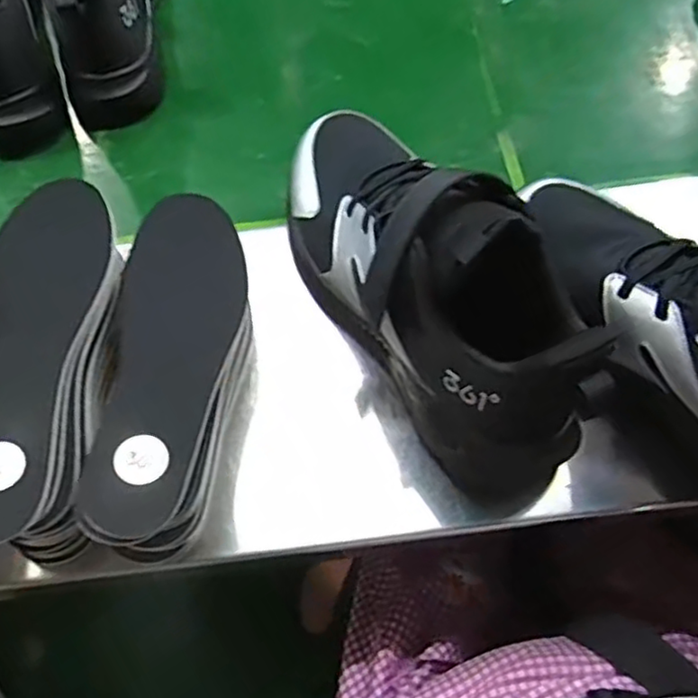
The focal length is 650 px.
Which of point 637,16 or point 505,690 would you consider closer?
point 505,690

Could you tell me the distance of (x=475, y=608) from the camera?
481 mm

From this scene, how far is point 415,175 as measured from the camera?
1.328ft

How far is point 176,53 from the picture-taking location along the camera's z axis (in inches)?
23.17

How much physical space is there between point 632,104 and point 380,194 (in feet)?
0.959

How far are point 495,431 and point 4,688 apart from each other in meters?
0.941

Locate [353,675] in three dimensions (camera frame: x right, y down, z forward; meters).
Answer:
(0.002, 0.229, 0.439)

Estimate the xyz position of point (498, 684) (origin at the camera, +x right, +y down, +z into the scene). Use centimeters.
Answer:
(8.8, 20.3, 38.8)

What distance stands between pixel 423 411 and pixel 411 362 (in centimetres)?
3.0

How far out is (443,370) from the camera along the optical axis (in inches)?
13.98

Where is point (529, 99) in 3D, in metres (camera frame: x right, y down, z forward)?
(0.145, -0.204, 0.580)

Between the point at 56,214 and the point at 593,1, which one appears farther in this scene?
the point at 593,1

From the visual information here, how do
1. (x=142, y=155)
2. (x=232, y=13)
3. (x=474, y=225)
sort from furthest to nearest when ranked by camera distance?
(x=232, y=13), (x=142, y=155), (x=474, y=225)

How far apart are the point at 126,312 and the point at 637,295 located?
283 millimetres

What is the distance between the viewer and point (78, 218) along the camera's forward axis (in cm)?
38.9

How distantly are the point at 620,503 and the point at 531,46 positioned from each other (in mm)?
398

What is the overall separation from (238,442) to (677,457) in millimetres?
269

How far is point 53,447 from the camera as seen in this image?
1.079 ft

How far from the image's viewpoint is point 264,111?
564mm

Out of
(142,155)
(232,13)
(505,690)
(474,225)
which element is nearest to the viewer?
(474,225)

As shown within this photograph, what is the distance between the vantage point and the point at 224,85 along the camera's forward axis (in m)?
0.576

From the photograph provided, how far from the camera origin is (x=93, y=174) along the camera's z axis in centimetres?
52.8

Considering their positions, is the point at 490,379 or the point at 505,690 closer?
the point at 490,379
